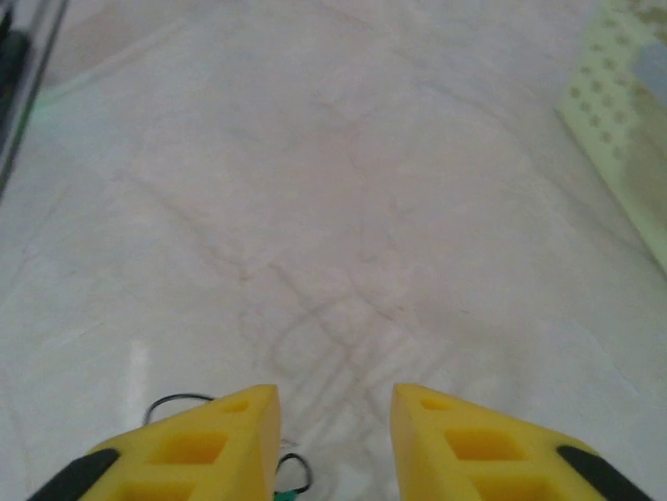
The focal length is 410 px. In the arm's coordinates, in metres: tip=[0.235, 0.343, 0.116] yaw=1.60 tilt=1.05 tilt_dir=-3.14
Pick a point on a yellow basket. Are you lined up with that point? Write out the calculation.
Yellow basket: pixel (615, 112)
Going straight down, the gripper lands at: (326, 463)
Error right in the image ≈ 0.172 m
Error up in the image ≈ 0.182 m
Image right, in the arm's axes = (cos(yaw), sin(yaw)) = (cos(1.60), sin(1.60)) = (-0.029, 1.000)
Image up, in the arm's axes = (-sin(yaw), cos(yaw)) = (-1.000, -0.029)
Move = error right · image right + error up · image up = 0.172 · (-0.029, 1.000) + 0.182 · (-1.000, -0.029) = (-0.187, 0.167) m
New position = tip + move = (0.235, 0.343) + (-0.187, 0.167) = (0.048, 0.510) m
Distance to move = √((-0.187)² + 0.167²) = 0.251 m
Lined up (within 0.02 m)? 0.251 ≥ 0.02, so no
